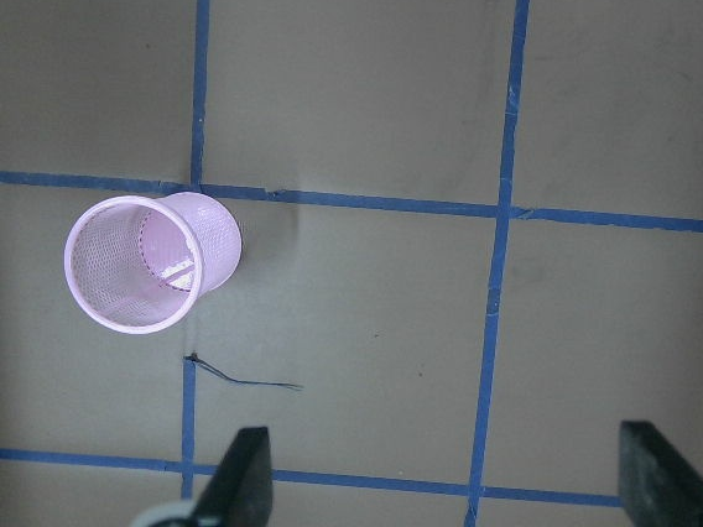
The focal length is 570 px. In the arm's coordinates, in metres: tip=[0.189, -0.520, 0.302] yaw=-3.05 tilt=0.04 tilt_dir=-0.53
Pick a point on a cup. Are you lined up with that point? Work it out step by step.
Cup: at (149, 261)
Spot straight below the gripper: (426, 274)
Offset right in the picture ≈ -0.222 m
Offset up in the picture ≈ 0.015 m
Picture right, in the arm's axes = (cos(yaw), sin(yaw)) = (cos(-3.05), sin(-3.05)) = (-0.996, -0.091)
Picture up, in the arm's axes = (-sin(yaw), cos(yaw)) = (0.091, -0.996)
Move = offset right · picture right + offset up · picture up = -0.222 · (-0.996, -0.091) + 0.015 · (0.091, -0.996) = (0.222, 0.005) m
Goal = tip + move = (0.189, -0.520) + (0.222, 0.005) = (0.411, -0.515) m
Length of the move = √(0.222² + 0.005²) = 0.222 m
Lined up (within 0.02 m)? 0.222 ≥ 0.02, so no
